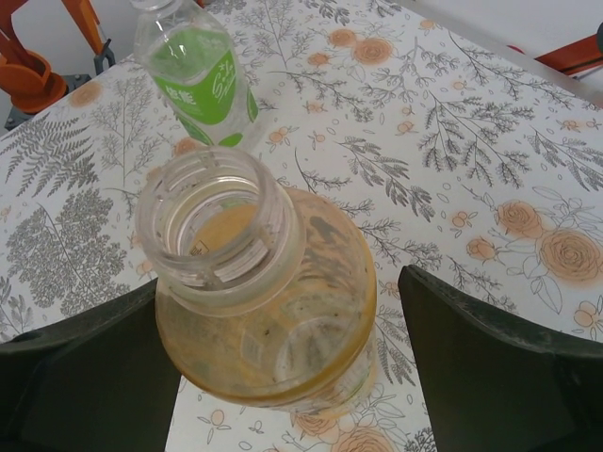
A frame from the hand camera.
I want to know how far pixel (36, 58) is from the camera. 45.4 centimetres.
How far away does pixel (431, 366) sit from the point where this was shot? 11.5 centimetres.
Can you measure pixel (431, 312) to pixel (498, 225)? 19.1 centimetres.
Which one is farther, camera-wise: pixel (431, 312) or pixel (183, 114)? Pixel (183, 114).
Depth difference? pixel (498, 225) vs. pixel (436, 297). 16.3 centimetres.
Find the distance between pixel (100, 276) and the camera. 31.2 centimetres.
